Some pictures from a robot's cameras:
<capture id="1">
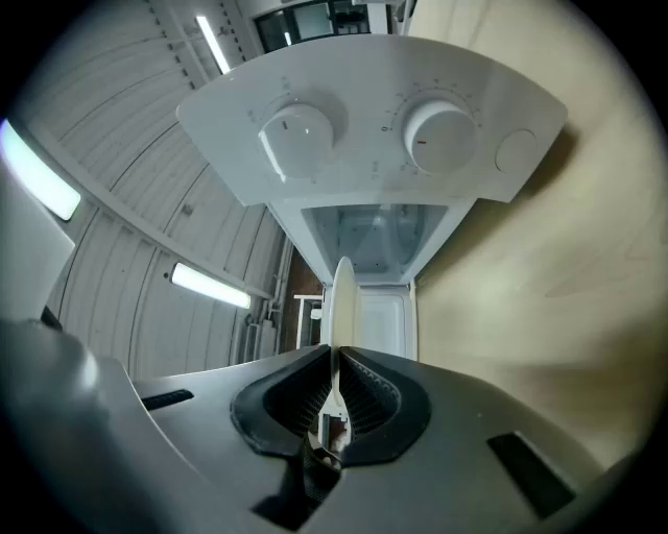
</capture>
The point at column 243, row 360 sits 201 centimetres from the camera.
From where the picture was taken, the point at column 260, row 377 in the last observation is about 6 centimetres away.
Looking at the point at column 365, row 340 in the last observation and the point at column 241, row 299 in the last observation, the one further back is the point at column 241, row 299 in the last observation.
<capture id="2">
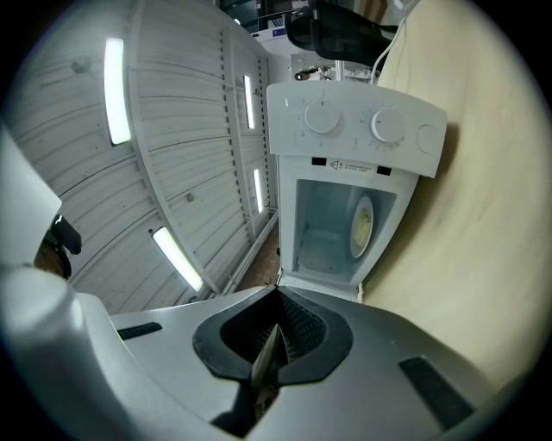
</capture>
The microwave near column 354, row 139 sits 14 centimetres from the camera.
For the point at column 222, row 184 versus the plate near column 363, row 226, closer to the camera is the plate near column 363, row 226.
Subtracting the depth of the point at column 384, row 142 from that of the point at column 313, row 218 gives 42 centimetres.
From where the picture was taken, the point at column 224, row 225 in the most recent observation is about 284 centimetres away.
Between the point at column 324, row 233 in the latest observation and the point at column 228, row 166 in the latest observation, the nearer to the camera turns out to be the point at column 324, row 233 in the latest observation.
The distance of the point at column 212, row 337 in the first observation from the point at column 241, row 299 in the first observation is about 69 centimetres.
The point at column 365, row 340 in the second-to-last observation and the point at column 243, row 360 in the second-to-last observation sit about 252 centimetres from each other.
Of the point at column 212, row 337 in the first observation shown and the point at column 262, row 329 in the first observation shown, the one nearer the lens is the point at column 212, row 337 in the first observation shown.
